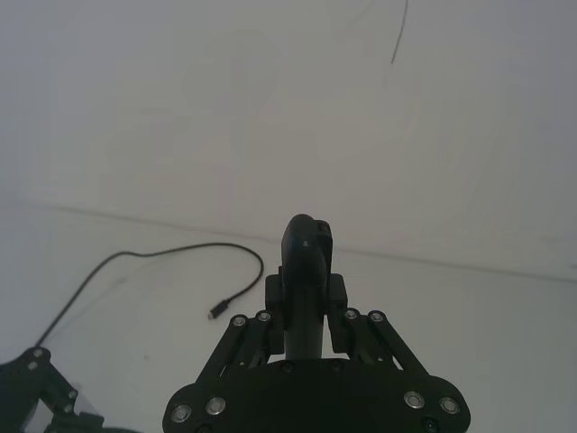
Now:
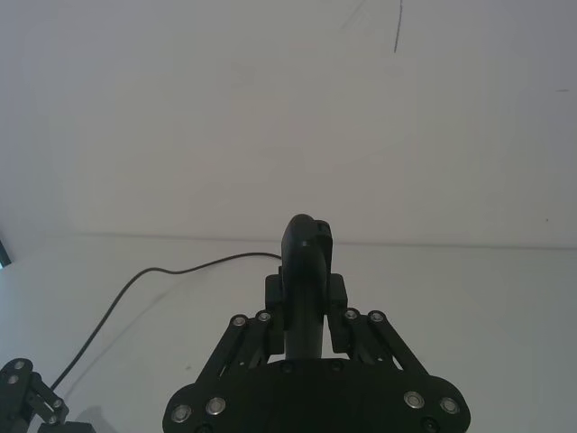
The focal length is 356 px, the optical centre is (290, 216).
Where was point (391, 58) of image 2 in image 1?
[388, 65]
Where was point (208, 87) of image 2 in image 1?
[199, 68]
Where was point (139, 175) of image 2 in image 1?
[112, 149]
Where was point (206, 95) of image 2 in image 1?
[195, 75]
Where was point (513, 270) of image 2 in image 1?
[478, 286]
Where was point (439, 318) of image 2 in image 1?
[406, 327]
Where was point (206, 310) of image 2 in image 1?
[171, 297]
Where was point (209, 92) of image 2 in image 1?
[199, 72]
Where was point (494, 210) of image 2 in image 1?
[466, 227]
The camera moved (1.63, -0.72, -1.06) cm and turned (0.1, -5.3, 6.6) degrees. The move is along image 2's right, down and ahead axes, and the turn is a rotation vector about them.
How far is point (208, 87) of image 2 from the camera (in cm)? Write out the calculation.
Same point in image 1: (199, 68)
Lens distortion: small
With the camera's turn undone = (199, 68) rotated by (-0.1, 5.3, -6.6) degrees = (217, 81)
Shift in x = 217 - 208 = 9 px, too small to triangulate
Depth by eye: about 59.5 cm
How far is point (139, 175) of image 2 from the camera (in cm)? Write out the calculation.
Same point in image 1: (112, 149)
Lens distortion: small
With the camera's turn undone = (112, 149) rotated by (-0.1, 5.3, -6.6) degrees = (145, 171)
Shift in x = 145 - 139 = 6 px, too small to triangulate
Depth by eye: about 71.0 cm
